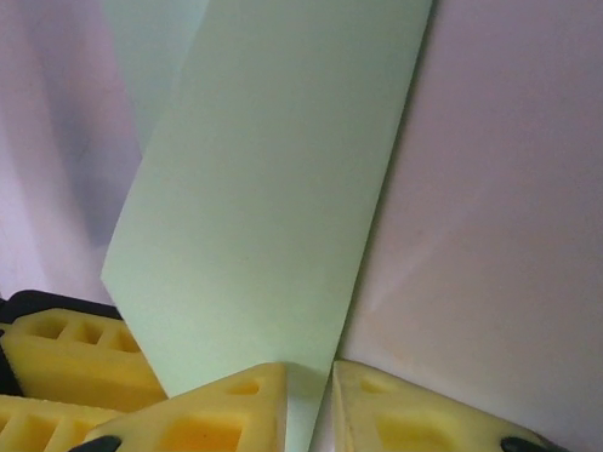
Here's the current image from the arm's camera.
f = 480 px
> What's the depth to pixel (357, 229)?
The distance from the camera to pixel (357, 229) comes out to 0.072 meters.
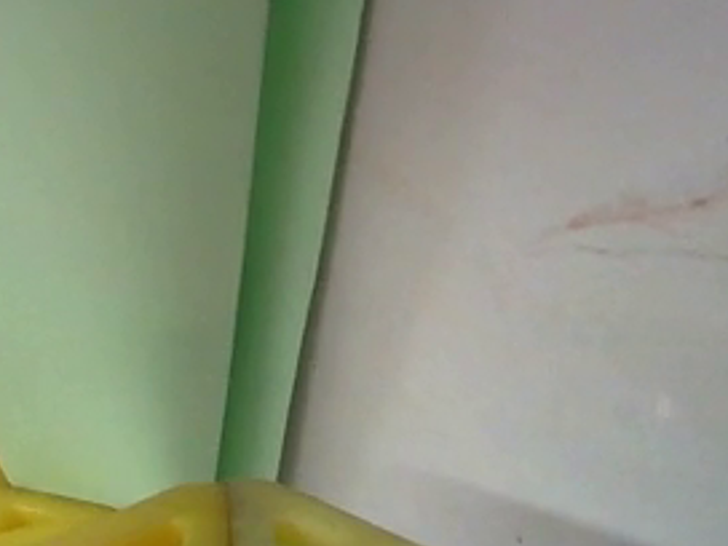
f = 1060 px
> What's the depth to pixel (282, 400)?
The distance from the camera to pixel (282, 400) comes out to 0.129 meters.
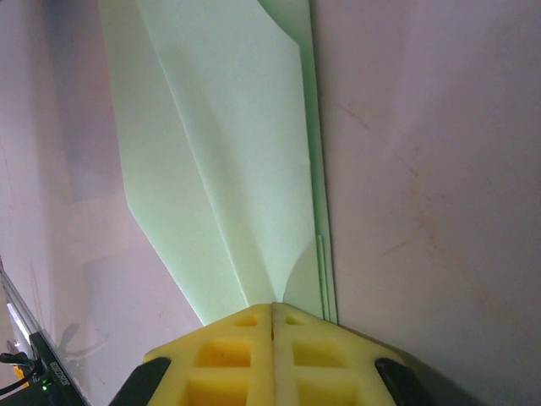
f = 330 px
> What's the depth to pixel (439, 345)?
The distance from the camera to pixel (439, 345) comes out to 0.064 meters.
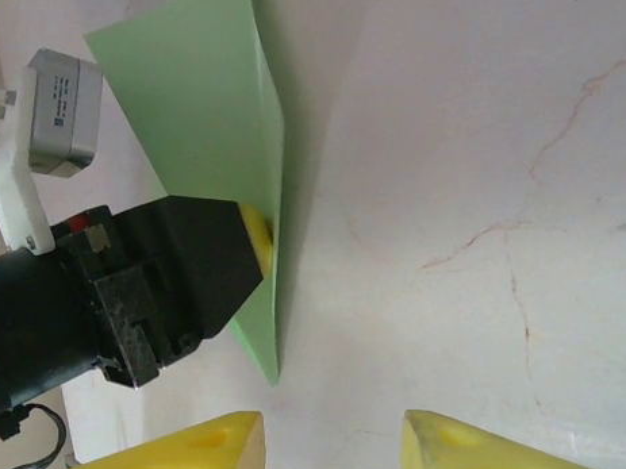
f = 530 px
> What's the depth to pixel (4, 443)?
The distance from the camera to pixel (4, 443) comes out to 0.676 meters.
